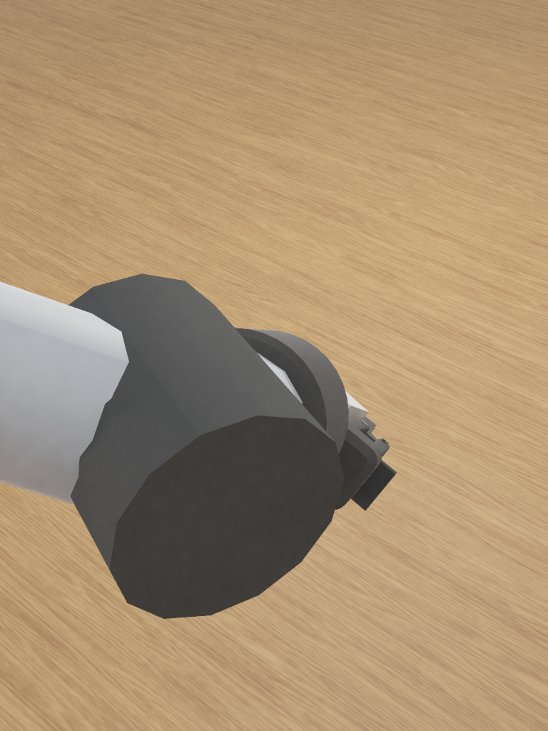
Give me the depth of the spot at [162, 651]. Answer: About 1.65 meters from the camera.
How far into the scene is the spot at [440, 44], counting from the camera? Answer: Maybe 3.93 meters.
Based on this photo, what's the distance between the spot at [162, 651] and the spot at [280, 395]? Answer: I get 1.44 meters.
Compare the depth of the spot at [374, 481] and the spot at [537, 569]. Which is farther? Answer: I think the spot at [537, 569].
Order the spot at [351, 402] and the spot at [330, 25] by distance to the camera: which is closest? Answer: That would be the spot at [351, 402].
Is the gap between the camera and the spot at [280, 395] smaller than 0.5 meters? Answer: yes
